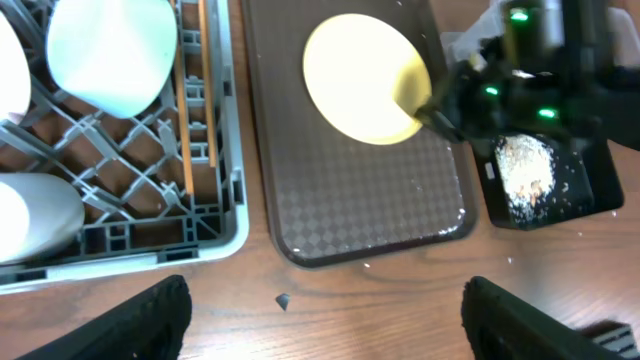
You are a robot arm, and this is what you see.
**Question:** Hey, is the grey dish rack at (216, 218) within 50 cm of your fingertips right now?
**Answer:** yes

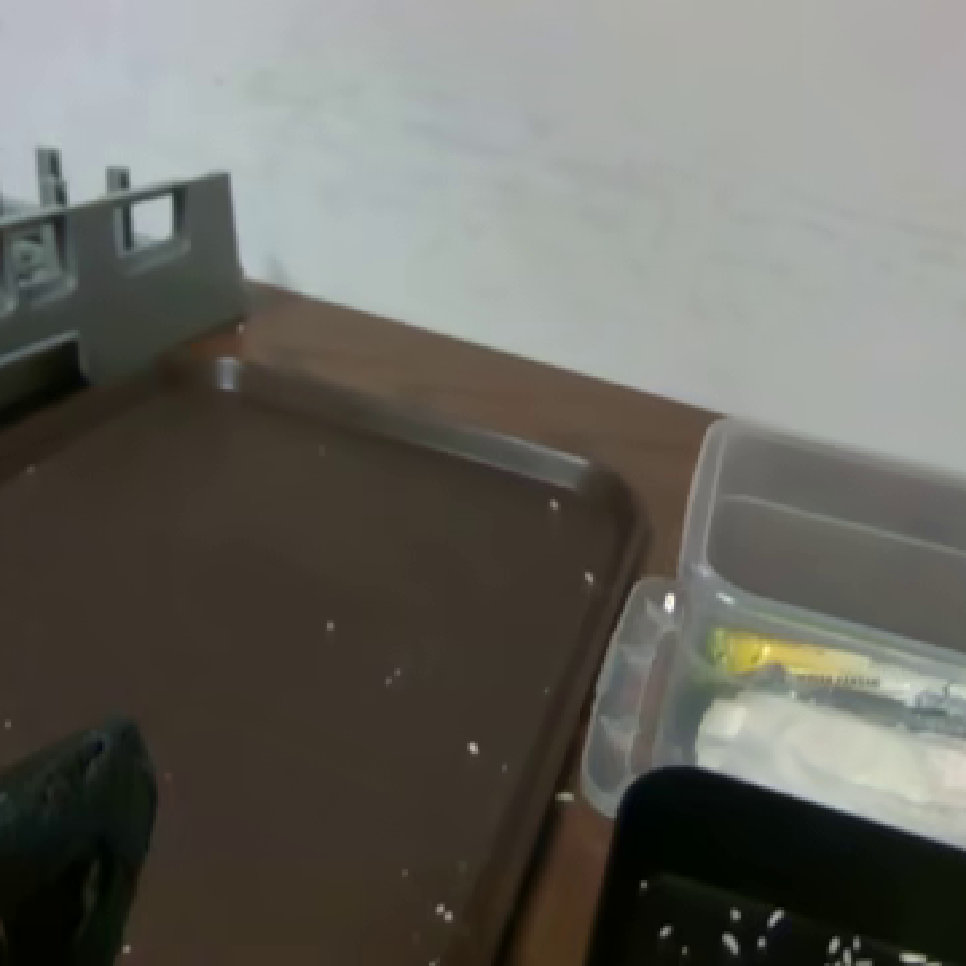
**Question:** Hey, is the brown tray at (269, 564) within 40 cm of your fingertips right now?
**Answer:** yes

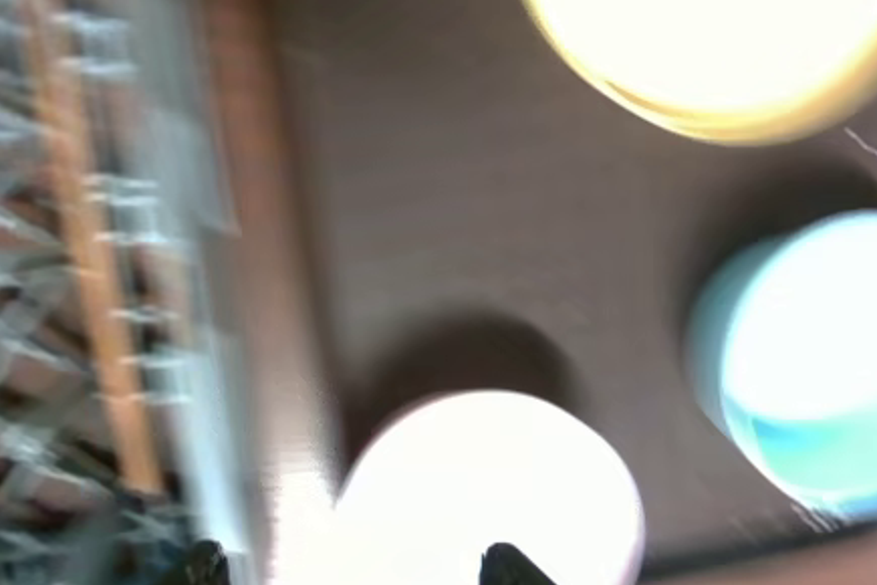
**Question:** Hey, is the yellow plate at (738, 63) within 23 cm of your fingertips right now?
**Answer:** no

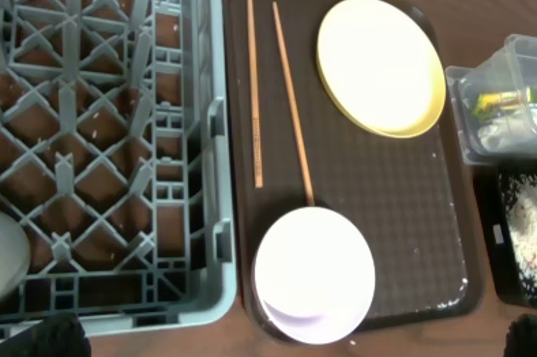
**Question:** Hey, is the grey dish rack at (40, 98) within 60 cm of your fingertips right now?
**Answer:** yes

